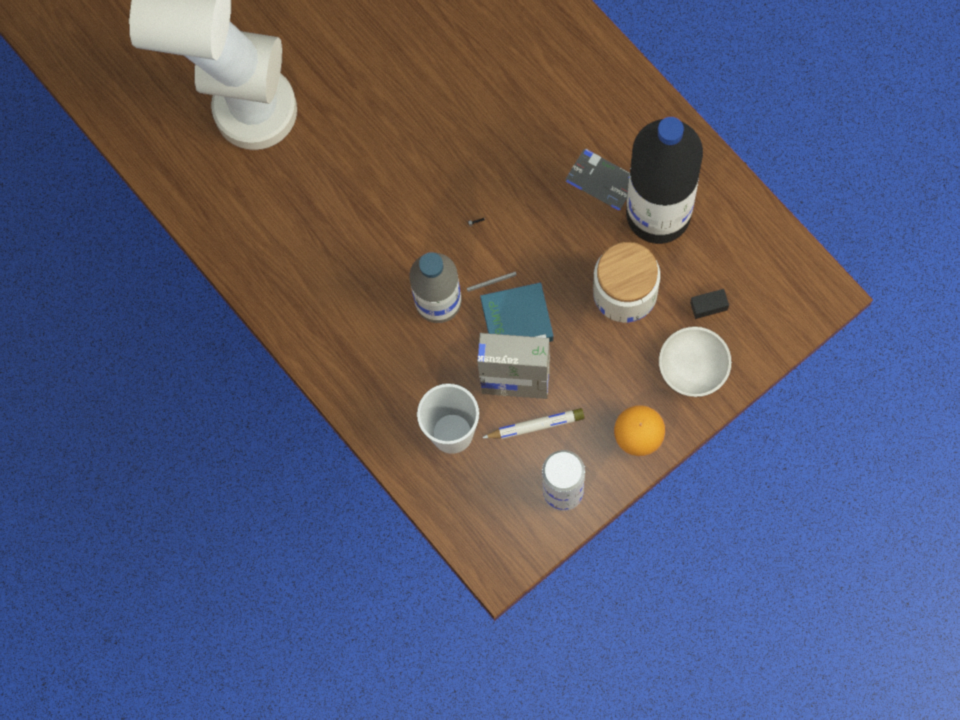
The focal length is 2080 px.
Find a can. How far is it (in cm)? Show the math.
Position in the image: (563, 480)
Opposite edges: (542, 480), (583, 480)
Size in the image = 583 - 542 = 41 px
True size ≈ 5.1 cm
Distance from the camera = focal length * true size / size in the image = 2080 * 5.1 / 41 = 258.7 cm
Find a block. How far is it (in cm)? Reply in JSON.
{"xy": [709, 303], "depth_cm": 274.2}
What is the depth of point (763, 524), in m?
3.453
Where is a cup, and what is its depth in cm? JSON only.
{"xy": [449, 417], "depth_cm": 273.6}
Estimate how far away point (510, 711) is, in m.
3.388
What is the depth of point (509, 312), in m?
2.748
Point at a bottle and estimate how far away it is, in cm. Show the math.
Position in the image: (435, 287)
Opposite edges: (412, 291), (458, 283)
Size in the image = sqrt((458 - 412)^2 + (291 - 283)^2) = 47 px
True size ≈ 5.9 cm
Distance from the camera = focal length * true size / size in the image = 2080 * 5.9 / 47 = 261.1 cm
